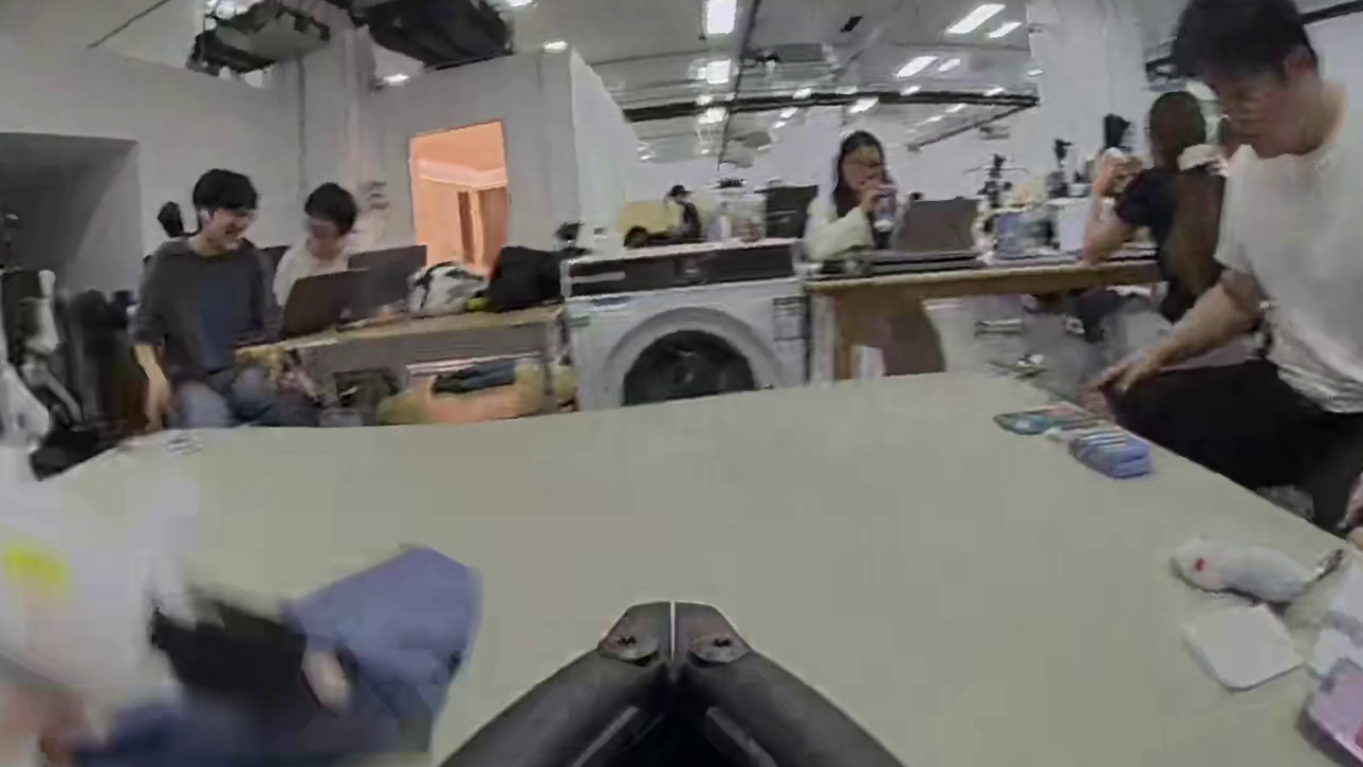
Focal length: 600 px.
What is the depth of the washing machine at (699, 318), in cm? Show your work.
Real size ≈ 60.7 cm
Edge pixels: (569, 334), (807, 306)
Size in the image = √((807 − 569)² + (334 − 306)²) = 240 px
Distance = focal length × real size / size in the image = 600 × 60.7 / 240 = 151.8 cm
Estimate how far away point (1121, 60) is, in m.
4.793
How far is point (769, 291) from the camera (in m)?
1.475
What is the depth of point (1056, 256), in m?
1.499
